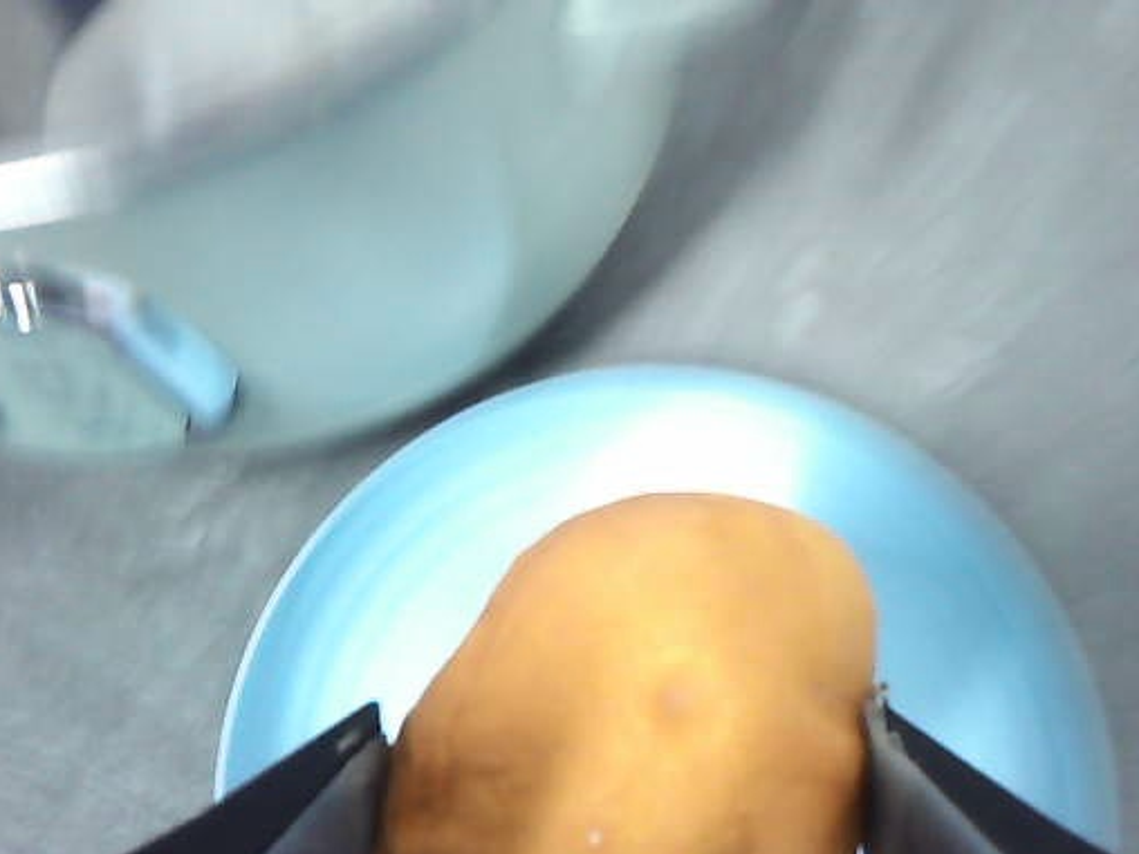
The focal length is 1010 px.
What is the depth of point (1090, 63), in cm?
31.0
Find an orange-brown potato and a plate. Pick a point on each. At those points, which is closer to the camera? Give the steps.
Orange-brown potato: pixel (626, 796), depth ~ 10.1 cm
Plate: pixel (395, 572), depth ~ 26.4 cm
Depths: 10.1 < 26.4
Answer: orange-brown potato
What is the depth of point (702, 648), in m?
0.111
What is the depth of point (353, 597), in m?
0.260
